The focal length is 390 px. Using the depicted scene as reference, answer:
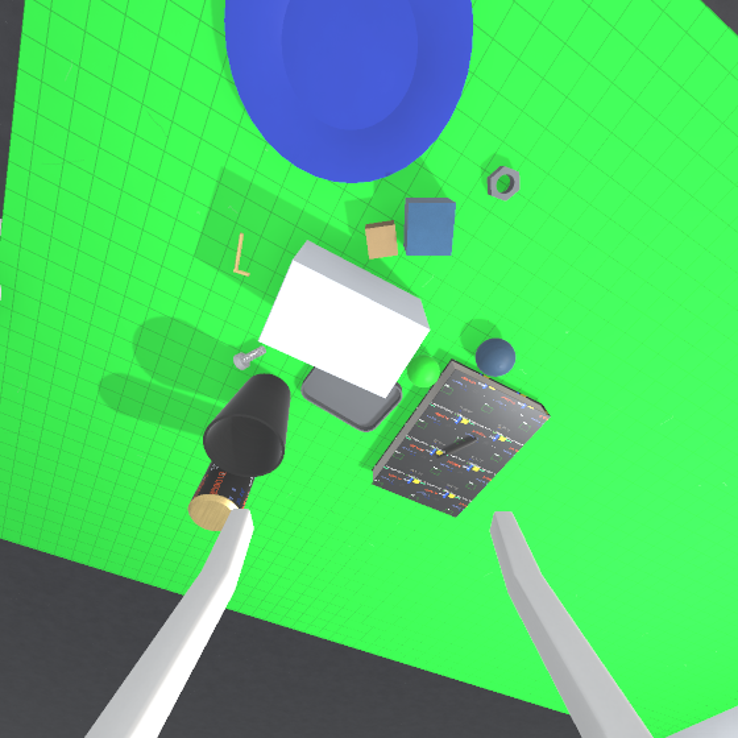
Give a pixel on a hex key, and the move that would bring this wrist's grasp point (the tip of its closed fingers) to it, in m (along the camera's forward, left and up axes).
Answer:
(237, 257), offset (0.276, 0.135, 0.163)

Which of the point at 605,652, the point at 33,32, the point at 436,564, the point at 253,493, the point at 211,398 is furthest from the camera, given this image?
the point at 605,652

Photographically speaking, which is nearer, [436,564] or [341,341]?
[341,341]

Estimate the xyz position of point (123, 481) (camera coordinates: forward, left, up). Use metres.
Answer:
(0.562, 0.352, -0.161)

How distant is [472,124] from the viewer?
0.348m

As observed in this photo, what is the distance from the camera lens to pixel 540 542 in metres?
0.616

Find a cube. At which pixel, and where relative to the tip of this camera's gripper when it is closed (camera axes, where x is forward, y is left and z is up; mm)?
(381, 239), offset (241, -11, 171)

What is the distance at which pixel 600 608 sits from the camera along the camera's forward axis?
2.294ft

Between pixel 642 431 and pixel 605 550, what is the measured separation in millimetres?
237

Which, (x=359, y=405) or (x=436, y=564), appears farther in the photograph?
(x=436, y=564)

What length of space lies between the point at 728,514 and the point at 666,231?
46.6cm

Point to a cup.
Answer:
(248,436)

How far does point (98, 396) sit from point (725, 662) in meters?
1.222

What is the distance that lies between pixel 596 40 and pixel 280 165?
0.282m

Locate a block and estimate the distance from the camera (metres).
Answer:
(428, 226), 0.349 metres

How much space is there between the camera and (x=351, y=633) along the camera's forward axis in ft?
2.452

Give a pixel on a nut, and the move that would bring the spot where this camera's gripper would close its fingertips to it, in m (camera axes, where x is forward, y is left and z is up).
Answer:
[511,186], offset (0.236, -0.131, 0.218)

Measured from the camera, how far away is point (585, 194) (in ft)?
1.227

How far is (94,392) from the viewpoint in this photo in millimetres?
488

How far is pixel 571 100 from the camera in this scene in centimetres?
33.8

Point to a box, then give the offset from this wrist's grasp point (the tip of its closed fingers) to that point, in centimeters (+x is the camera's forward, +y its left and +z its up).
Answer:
(344, 320), offset (22.1, 2.2, 9.2)

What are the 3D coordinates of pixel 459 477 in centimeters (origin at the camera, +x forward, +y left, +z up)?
(51.6, -11.9, -14.3)

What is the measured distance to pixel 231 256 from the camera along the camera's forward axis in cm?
40.6
